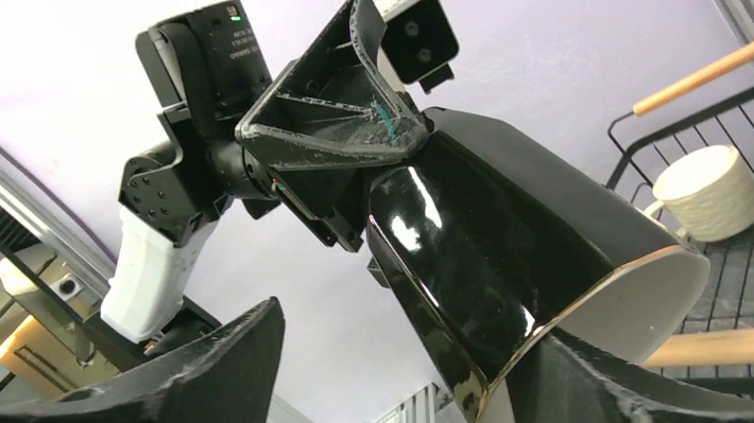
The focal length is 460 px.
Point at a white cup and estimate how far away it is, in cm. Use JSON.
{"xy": [706, 191], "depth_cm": 53.8}
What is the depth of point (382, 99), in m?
0.18
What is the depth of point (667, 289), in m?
0.14
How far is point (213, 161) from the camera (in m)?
0.30
